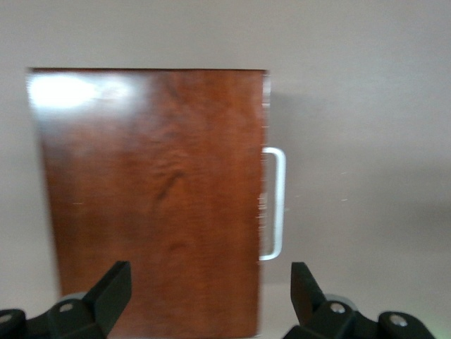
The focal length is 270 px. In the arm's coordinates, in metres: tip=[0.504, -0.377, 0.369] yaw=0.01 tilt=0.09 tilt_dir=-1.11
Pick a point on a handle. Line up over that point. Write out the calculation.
Handle: pixel (280, 160)
Where the gripper would land: (213, 202)
Offset right in the picture: about 0.129 m
Offset up in the picture: about 0.020 m
Picture right, in the arm's axes = (cos(yaw), sin(yaw)) = (cos(0.01), sin(0.01)) = (1.000, 0.010)
Picture up, in the arm's axes = (-sin(yaw), cos(yaw)) = (-0.010, 1.000)
Move = offset right * picture right + offset up * picture up = 0.129 * (1.000, 0.010) + 0.020 * (-0.010, 1.000) = (0.129, 0.021) m
Goal = tip + move = (0.504, -0.377) + (0.129, 0.021) = (0.633, -0.356) m
Length of the move = sqrt(0.129^2 + 0.021^2) = 0.131 m
Lined up to begin with (within 0.02 m)? 0.131 >= 0.02, so no
